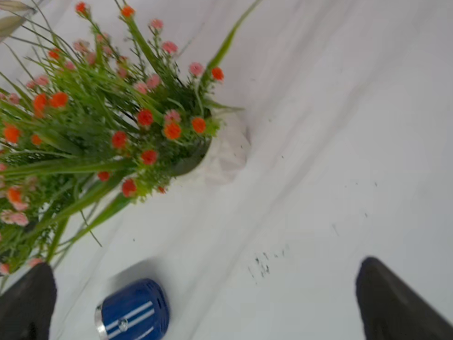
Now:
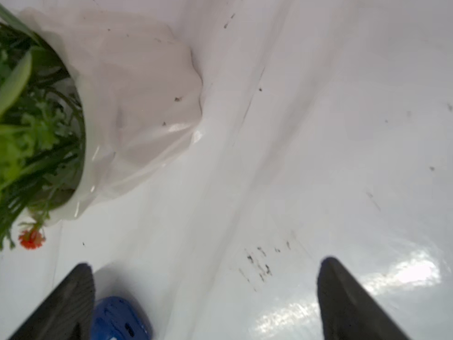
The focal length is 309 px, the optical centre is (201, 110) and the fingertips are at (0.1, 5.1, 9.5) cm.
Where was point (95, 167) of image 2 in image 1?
[209, 157]
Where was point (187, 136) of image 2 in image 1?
[236, 172]
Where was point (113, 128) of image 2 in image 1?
[219, 142]
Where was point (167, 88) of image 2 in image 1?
[239, 139]
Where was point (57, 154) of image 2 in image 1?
[195, 147]
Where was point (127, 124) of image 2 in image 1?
[224, 145]
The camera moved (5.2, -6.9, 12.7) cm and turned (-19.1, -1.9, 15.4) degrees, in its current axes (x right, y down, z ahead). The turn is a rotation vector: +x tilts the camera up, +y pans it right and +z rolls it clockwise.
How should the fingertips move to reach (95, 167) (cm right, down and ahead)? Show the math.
In image 1: (209, 157)
Lens distortion: small
Corrected for the turn = (209, 157) rotated by (19.1, 1.9, -15.4) degrees = (218, 49)
Shift in x = 218 - 95 = 123 px
Pixels from centre = 218 - 201 = 17 px
Depth = (focal length * move right - pixels from centre * move ahead) / shift = (309 * 5.2 - 17 * 12.7) / 123 = (1606.8 - 215.9) / 123 = 1390.9 / 123 = 11.3 cm
Right of the camera ≈ -3.9 cm
Down from the camera ≈ 1.9 cm
Offset = (right, down, depth) - fingertips = (-3.9, 1.9, 11.3) - (0.1, 5.1, 9.5) = (-4.0, -3.2, 1.8) cm
Is that point where the fingertips would close? no
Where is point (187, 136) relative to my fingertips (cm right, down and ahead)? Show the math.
In image 1: (236, 172)
Lens distortion: small
Corrected for the turn = (236, 172) rotated by (19.1, 1.9, -15.4) degrees = (248, 56)
Shift in y = 56 - 136 = -80 px
Pixels from centre = 56 - 110 = -54 px
Depth = (focal length * move down - pixels from centre * move ahead) / shift = (309 * (-6.9) - (-54) * 12.7) / (-80) = (-2132.1 - (-685.8)) / (-80) = -1446.3 / (-80) = 18.1 cm
Right of the camera = (x - centre x) * depth / focal length = (187 - 201) * 18.1 / 309 = -0.8 cm
Down from the camera = (y - centre y) * depth / focal length = (136 - 110) * 18.1 / 309 = 1.5 cm
Offset = (right, down, depth) - fingertips = (-0.8, 1.5, 18.1) - (0.1, 5.1, 9.5) = (-0.9, -3.6, 8.6) cm
Is that point where the fingertips would close? no
